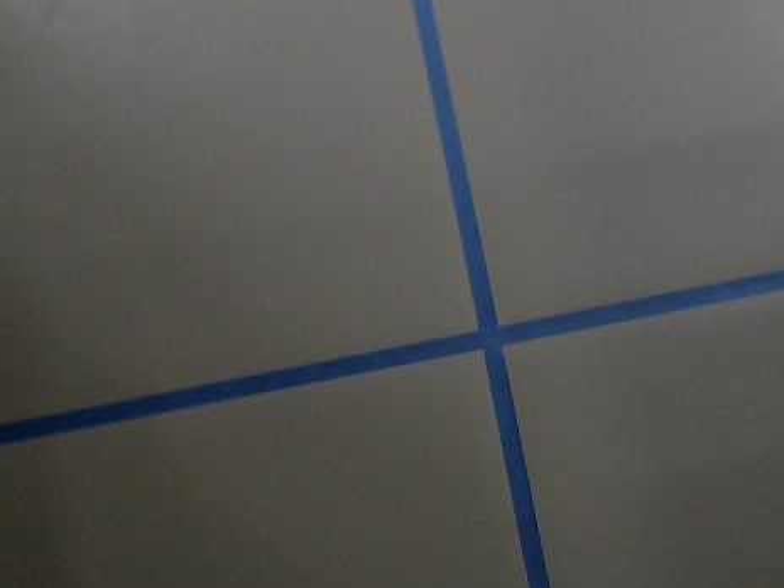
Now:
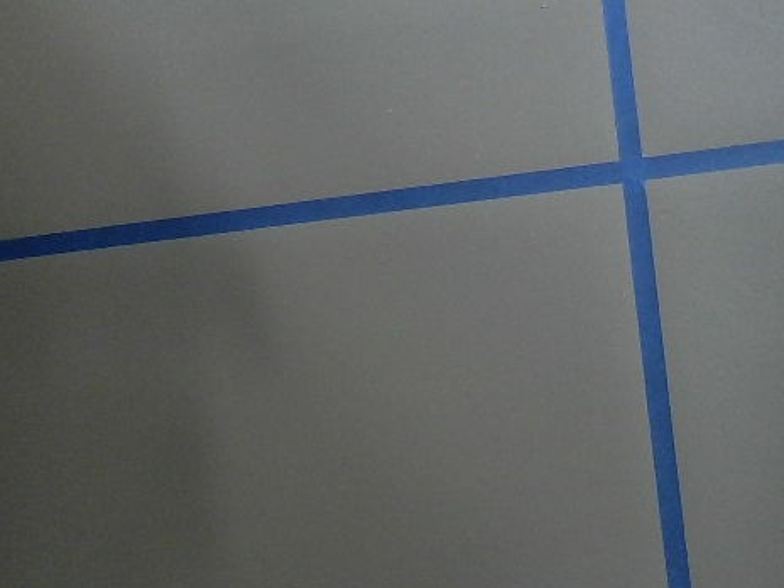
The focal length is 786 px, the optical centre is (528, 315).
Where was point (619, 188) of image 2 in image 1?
[480, 353]
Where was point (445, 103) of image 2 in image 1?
[319, 290]
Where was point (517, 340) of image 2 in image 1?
[399, 500]
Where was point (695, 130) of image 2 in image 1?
[542, 300]
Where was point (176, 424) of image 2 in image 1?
out of view
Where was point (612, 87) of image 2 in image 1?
[467, 266]
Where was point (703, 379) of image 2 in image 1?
[569, 521]
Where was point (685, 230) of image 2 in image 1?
[541, 388]
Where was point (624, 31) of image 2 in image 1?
[474, 217]
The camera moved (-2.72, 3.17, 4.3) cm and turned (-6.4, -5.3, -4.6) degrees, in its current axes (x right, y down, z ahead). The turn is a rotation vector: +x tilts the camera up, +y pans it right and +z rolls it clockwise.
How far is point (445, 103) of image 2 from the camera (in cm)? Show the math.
In image 1: (319, 290)
Lens distortion: small
With the camera's turn undone = (319, 290) rotated by (6.4, 5.3, 4.6) degrees = (399, 189)
Parallax in y = 189 − 103 = 86 px
Pixels from centre = 189 − 315 = -126 px
Depth = (focal length × move down − pixels from centre × move ahead) ÷ parallax = (786 × 3.17 − (-126) × 4.3) ÷ 86 = (2491.62 − (-541.8)) ÷ 86 = 3033.42 ÷ 86 = 35.3 cm
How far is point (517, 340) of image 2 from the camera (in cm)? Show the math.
In image 1: (399, 500)
Lens distortion: small
With the camera's turn undone = (399, 500) rotated by (6.4, 5.3, 4.6) degrees = (464, 400)
Parallax in y = 400 − 340 = 60 px
Pixels from centre = 400 − 315 = 85 px
Depth = (focal length × move down − pixels from centre × move ahead) ÷ parallax = (786 × 3.17 − 85 × 4.3) ÷ 60 = (2491.62 − 365.5) ÷ 60 = 2126.12 ÷ 60 = 35.4 cm
